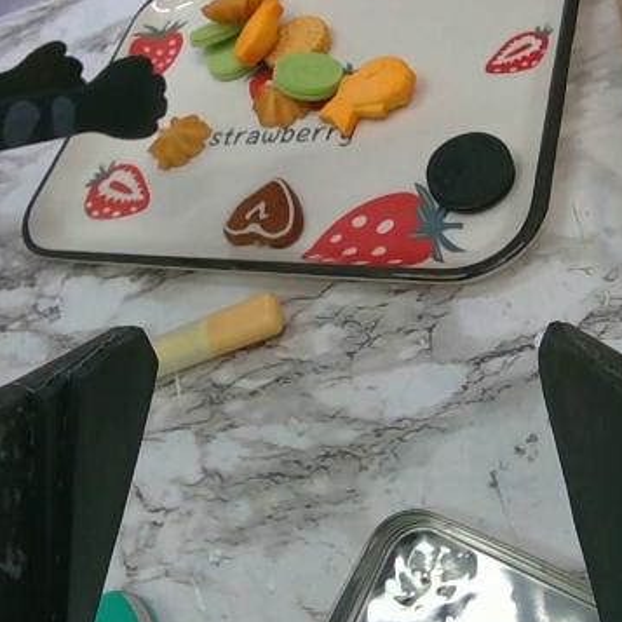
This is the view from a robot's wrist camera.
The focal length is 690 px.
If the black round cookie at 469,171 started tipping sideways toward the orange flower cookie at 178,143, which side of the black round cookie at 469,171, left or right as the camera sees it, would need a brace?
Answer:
left
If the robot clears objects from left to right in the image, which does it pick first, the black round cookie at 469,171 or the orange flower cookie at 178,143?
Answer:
the orange flower cookie
